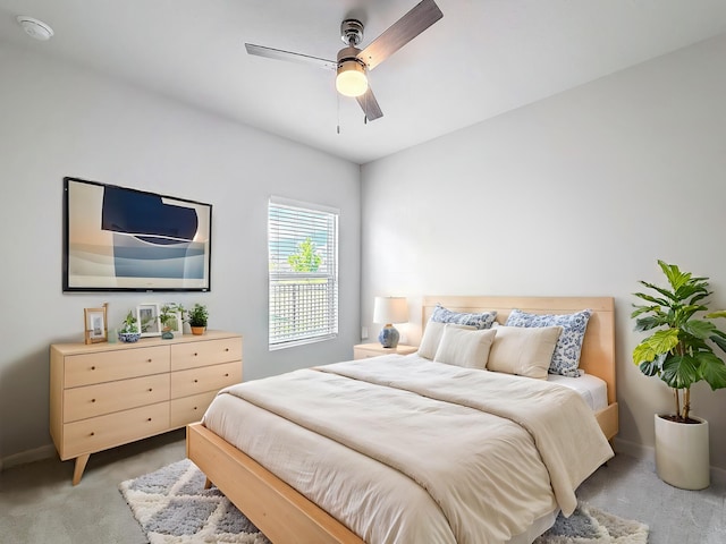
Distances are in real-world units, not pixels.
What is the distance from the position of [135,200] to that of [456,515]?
3.05 meters

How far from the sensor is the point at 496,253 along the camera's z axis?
3.55 meters

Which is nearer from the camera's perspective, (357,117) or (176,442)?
(176,442)

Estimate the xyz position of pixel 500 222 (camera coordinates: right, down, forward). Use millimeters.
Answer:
(1270, -455, 3521)

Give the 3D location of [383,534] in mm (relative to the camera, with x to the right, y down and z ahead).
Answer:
(65, 810, 1179)

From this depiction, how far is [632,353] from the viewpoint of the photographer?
2.68 metres

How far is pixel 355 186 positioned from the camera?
190 inches

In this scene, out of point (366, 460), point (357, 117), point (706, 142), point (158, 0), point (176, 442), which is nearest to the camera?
point (366, 460)

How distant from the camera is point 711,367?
211 centimetres

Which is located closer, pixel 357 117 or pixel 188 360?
pixel 188 360

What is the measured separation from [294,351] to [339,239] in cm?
142

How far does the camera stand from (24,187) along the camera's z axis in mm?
2531

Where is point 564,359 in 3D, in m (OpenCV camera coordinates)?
(1.46, 0.64, 2.78)

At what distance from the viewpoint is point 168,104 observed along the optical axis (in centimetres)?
320

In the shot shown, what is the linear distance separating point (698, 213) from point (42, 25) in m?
4.27

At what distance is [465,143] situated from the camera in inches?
149

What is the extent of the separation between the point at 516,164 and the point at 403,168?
1.35m

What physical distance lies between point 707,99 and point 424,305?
2664mm

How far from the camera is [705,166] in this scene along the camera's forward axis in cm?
248

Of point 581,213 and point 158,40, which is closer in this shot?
point 158,40

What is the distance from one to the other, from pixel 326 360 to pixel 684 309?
331 cm

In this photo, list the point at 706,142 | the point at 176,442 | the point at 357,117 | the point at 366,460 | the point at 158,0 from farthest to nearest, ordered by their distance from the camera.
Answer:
the point at 357,117
the point at 176,442
the point at 706,142
the point at 158,0
the point at 366,460

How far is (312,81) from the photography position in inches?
115
